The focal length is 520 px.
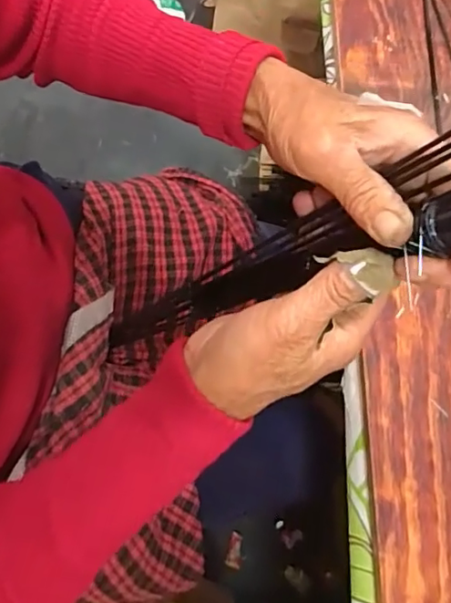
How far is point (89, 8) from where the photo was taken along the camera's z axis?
313mm

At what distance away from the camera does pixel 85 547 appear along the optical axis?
308 mm

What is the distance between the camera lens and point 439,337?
0.44 meters

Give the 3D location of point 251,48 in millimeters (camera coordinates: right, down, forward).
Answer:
(15, -149, 278)

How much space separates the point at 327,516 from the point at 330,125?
3.302 ft

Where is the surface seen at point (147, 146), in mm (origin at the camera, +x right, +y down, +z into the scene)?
(-190, -388, 1222)

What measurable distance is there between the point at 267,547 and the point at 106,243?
0.81 m

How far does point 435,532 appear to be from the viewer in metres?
0.42

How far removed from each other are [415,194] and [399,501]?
0.25 metres

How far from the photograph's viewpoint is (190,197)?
644 mm

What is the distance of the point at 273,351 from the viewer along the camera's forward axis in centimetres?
27.0

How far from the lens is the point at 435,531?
0.42 m

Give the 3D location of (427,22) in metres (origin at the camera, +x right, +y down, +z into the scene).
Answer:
(0.213, -0.292, 0.487)

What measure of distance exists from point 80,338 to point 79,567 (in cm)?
20.9

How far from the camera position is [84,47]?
12.61 inches

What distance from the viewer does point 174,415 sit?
0.957ft
